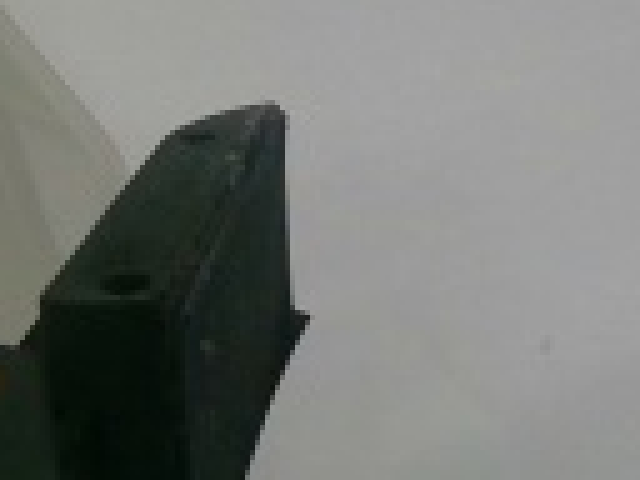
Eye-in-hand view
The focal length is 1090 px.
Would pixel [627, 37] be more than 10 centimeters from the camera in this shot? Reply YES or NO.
YES.
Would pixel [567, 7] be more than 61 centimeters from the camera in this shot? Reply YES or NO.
NO.
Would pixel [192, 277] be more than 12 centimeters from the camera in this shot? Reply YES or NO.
NO.
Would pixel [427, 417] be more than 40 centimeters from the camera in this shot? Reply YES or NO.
NO.
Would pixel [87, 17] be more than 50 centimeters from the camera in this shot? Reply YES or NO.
NO.
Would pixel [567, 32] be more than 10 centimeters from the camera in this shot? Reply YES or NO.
YES.
